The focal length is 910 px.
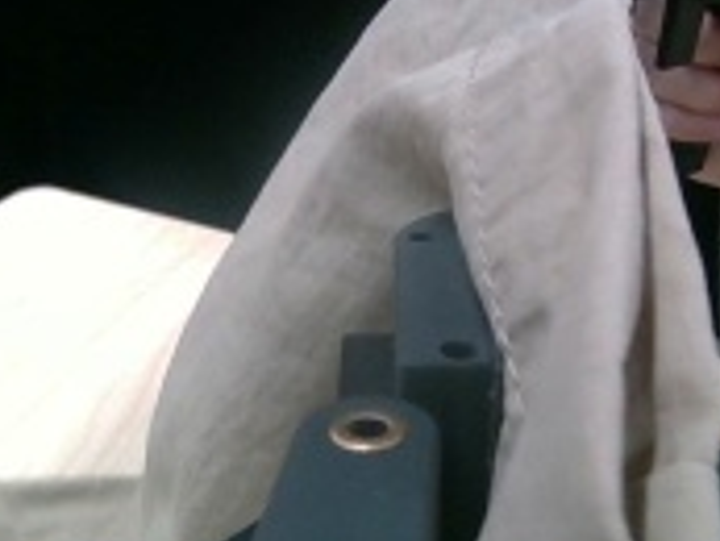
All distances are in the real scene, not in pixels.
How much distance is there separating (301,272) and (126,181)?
1.544 m

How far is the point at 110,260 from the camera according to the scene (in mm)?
702

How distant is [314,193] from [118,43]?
1.426 m

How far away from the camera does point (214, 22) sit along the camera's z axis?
1375mm

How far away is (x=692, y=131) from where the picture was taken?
0.330 meters

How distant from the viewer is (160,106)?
1.506 m

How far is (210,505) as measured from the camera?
14.1 centimetres

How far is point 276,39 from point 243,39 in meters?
0.061

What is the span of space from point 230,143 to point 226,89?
0.094 m

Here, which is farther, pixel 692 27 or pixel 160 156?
pixel 160 156

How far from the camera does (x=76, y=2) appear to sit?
4.825 ft

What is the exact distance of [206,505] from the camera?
0.141m

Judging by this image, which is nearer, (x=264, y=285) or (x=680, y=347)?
(x=680, y=347)

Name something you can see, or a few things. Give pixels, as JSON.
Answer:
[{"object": "fabric", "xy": [513, 210]}]

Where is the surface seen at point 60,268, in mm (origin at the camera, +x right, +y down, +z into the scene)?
(-224, -2, 685)

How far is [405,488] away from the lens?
67mm

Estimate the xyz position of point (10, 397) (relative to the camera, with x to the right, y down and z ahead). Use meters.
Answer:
(-0.211, 0.076, 0.557)

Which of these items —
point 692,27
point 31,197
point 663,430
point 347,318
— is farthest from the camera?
point 31,197
